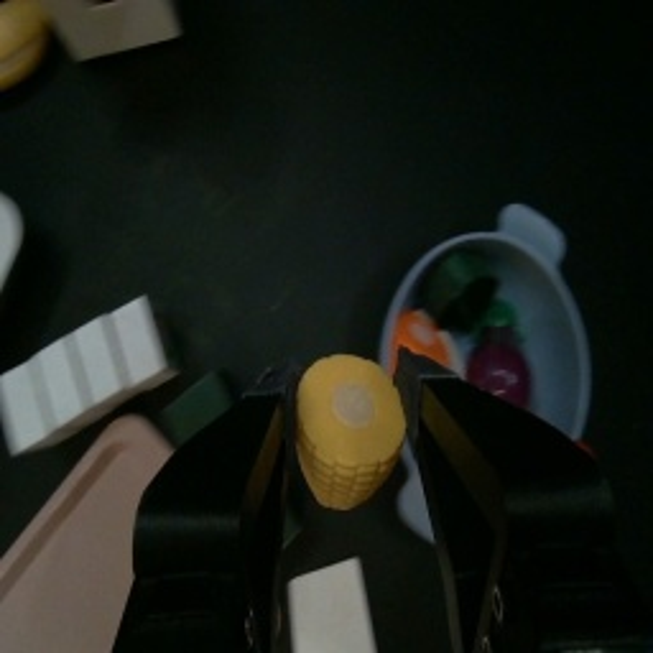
### What's the depth of pixel [215, 141] in this frame?
a) 283 mm
b) 136 mm
c) 591 mm
a)

### how far away is the bowl seen at [511, 320] from the camera in this shot
a) 258 mm
b) 166 mm
a)

### i need the depth for pixel [570, 355]
a) 460 mm
b) 127 mm
c) 241 mm
c)

### If you measured straight from the bowl seen at [511, 320] to pixel [110, 235] with a ruler, what would you get?
a) 270 mm
b) 122 mm
c) 82 mm
d) 182 mm
a)

### Quick one: depth of the black counter seen at [281, 205]?
a) 134 mm
b) 280 mm
b)

### Not the pixel distance, the real one: how far is pixel [49, 542] from the black counter seen at [281, 205]?
a) 221 mm
b) 1948 mm
c) 456 mm
d) 943 mm
a)

### In this picture, how far from the camera is pixel [394, 128]?
a) 176 mm
b) 290 mm
b)

### Let me know the depth of pixel [110, 235].
a) 271 mm
b) 118 mm
c) 77 mm
d) 178 mm
a)

